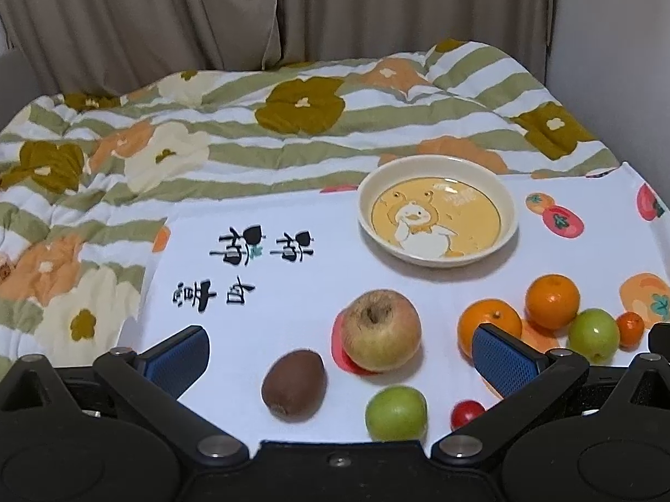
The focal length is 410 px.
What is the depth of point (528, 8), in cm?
126.2
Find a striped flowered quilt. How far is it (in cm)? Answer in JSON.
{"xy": [94, 173], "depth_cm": 99.9}
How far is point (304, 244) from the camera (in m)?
0.50
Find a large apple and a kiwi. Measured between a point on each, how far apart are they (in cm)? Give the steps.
Large apple: pixel (380, 331), depth ≈ 33.2 cm
Kiwi: pixel (295, 383), depth ≈ 32.8 cm
Offset in the image plane ≈ 8.4 cm
Depth offset = 33.2 - 32.8 = 0.4 cm
Distance = √(offset in the image plane² + depth offset²) = √(8.4² + 0.4²) = 8.4 cm
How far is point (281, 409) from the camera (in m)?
0.32
